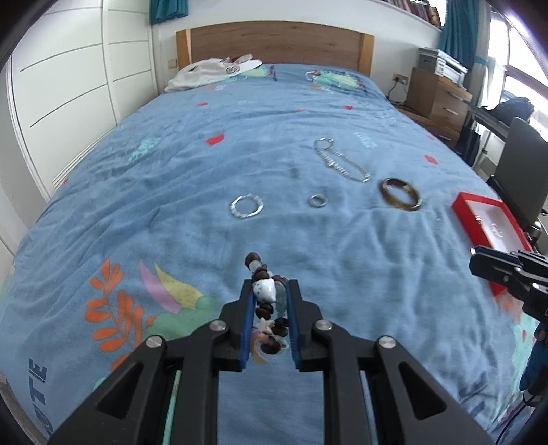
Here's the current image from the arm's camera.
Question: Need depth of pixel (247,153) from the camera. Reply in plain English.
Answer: Roughly 354 mm from the viewpoint.

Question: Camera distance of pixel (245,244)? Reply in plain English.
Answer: Close to 230 mm.

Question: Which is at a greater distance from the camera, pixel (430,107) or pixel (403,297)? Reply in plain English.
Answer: Pixel (430,107) is farther.

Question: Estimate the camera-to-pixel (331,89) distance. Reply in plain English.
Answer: Roughly 934 mm.

